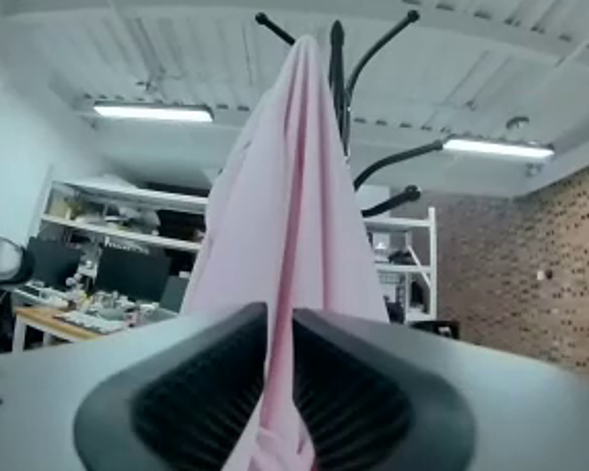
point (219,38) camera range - 194 centimetres
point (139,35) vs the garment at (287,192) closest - the garment at (287,192)
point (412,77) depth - 220 centimetres
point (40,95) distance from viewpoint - 228 centimetres
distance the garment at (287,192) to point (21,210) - 344 centimetres
